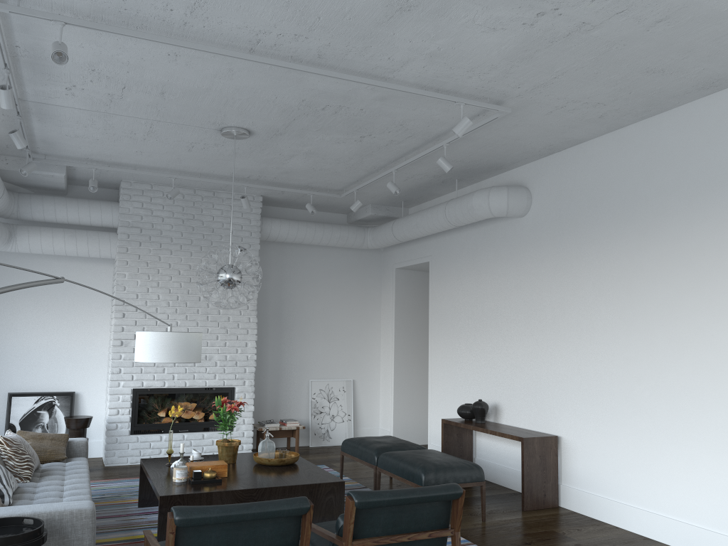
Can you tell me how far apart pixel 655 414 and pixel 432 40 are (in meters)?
3.20

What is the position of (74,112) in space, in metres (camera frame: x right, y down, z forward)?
(-2.35, -1.30, 5.11)

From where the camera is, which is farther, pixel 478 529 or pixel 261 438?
pixel 261 438

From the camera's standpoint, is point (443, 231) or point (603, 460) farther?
point (443, 231)

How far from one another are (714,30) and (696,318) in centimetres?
196

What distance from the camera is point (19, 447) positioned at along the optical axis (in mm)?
4470

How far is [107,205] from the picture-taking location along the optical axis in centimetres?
730

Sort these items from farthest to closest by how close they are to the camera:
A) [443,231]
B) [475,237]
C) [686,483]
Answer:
[443,231]
[475,237]
[686,483]

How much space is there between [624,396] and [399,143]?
2.88 meters

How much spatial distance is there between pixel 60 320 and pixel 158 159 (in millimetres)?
2457

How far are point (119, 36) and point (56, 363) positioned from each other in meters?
4.81

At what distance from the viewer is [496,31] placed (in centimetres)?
364

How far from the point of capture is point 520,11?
11.2ft

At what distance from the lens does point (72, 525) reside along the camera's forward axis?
326cm

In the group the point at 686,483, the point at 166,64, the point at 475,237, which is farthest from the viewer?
the point at 475,237

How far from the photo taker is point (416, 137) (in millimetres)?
5569

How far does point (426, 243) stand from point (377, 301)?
1.44m

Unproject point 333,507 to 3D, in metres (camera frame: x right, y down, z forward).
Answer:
(-0.22, 1.70, 4.58)

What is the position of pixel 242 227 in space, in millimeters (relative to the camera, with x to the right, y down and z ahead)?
(-1499, -558, 7795)

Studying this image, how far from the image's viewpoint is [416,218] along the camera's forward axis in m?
7.45

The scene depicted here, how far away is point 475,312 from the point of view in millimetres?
6991

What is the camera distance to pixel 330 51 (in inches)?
155

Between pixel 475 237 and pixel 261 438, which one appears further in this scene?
pixel 261 438
